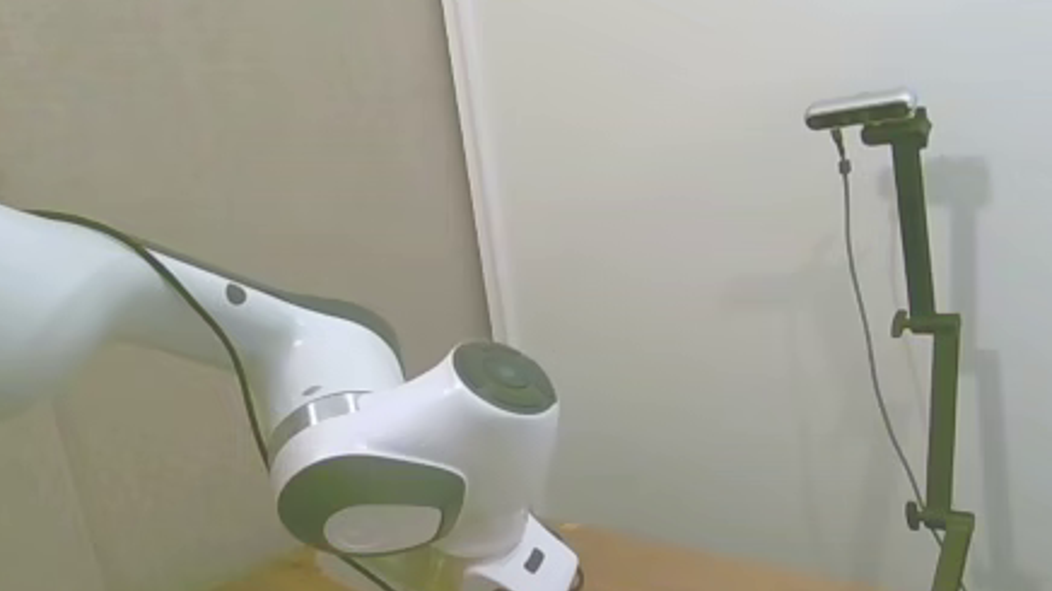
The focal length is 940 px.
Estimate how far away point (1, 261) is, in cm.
41.2
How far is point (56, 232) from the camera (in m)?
0.461
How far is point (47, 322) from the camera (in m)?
0.425
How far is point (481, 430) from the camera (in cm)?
56.4
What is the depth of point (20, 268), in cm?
41.9
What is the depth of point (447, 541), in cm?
62.6
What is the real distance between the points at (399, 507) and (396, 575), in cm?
16.6
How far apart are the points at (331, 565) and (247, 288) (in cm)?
23.9
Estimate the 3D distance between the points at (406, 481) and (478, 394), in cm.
6.6
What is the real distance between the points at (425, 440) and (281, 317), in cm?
13.3
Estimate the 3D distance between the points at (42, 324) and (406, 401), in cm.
20.2
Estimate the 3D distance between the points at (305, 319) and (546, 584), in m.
0.244
